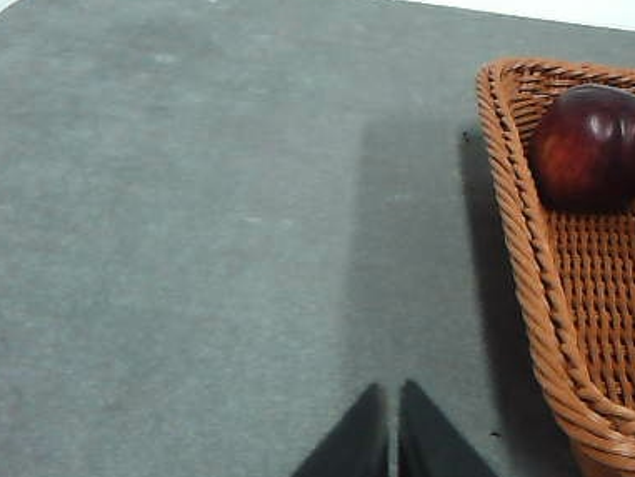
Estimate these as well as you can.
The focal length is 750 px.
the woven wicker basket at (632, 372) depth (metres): 0.287
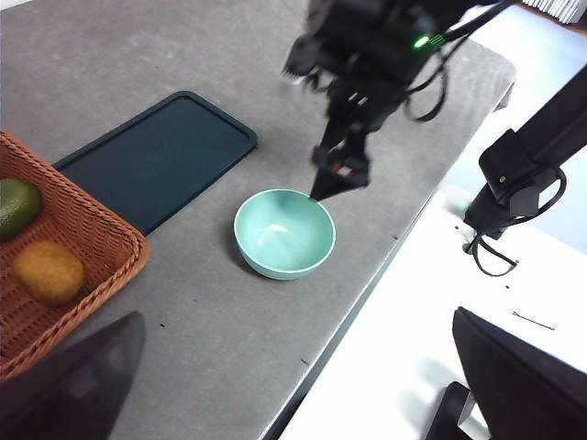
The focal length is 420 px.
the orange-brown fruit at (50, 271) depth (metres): 0.408
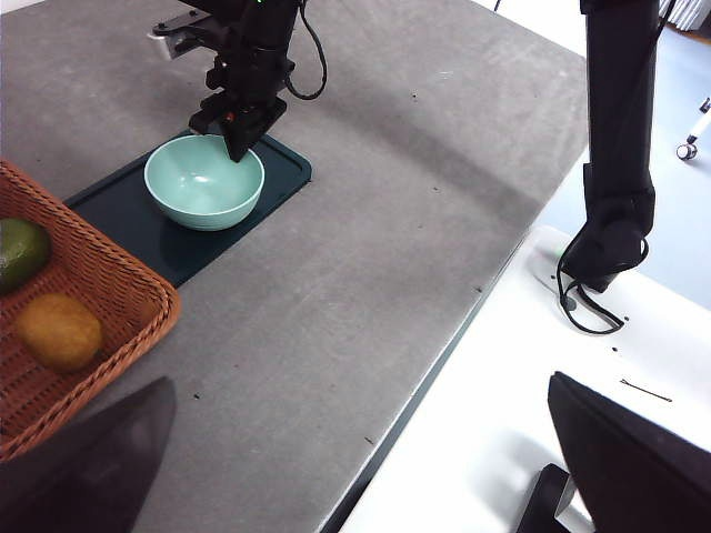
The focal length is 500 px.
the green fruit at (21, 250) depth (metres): 0.445
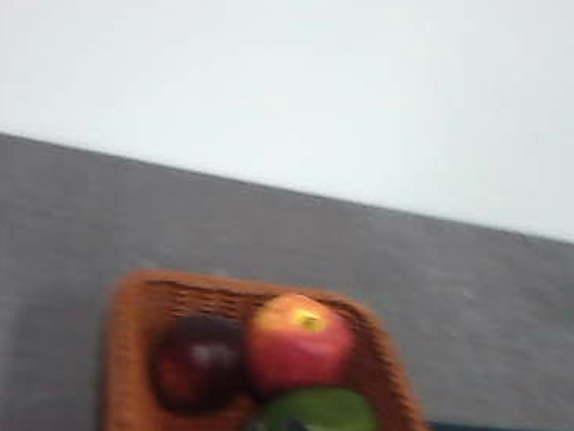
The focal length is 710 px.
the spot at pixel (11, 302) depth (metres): 0.509
